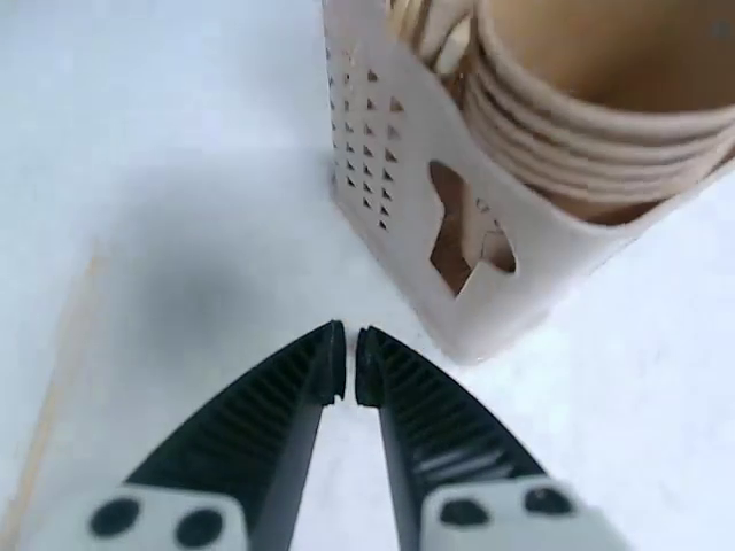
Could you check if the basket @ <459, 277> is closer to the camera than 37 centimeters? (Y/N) Y
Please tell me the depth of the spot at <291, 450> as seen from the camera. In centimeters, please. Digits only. 9.6
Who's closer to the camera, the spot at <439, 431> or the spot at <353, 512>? spot at <439, 431>
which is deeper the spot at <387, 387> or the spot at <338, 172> spot at <338, 172>
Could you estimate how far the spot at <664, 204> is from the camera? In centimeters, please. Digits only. 13.6
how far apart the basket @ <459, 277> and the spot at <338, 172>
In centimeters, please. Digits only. 10.2
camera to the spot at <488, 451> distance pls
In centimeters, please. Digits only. 9.2
